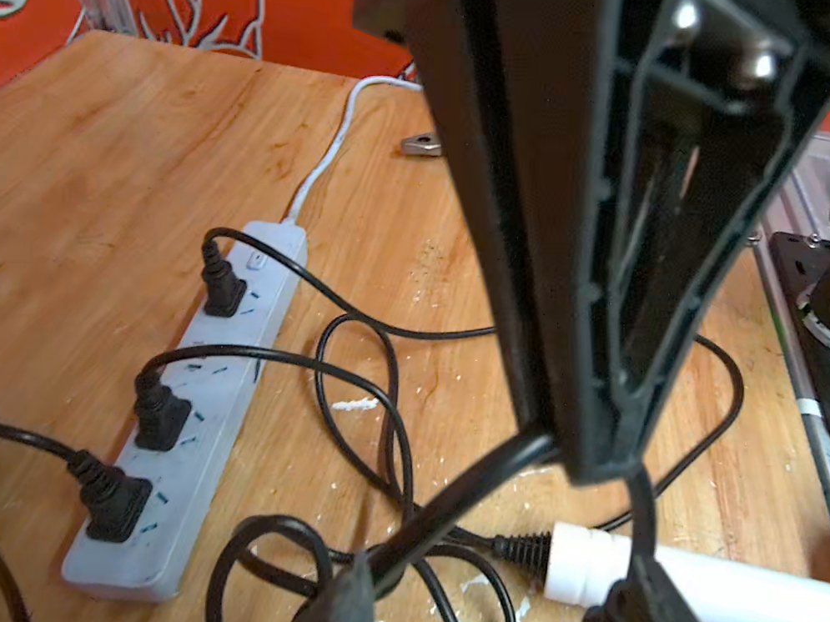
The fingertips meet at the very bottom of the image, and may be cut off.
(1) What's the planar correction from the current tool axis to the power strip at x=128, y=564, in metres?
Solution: left by 0.165, down by 0.135
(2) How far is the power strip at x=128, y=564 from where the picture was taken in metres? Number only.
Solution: 0.251
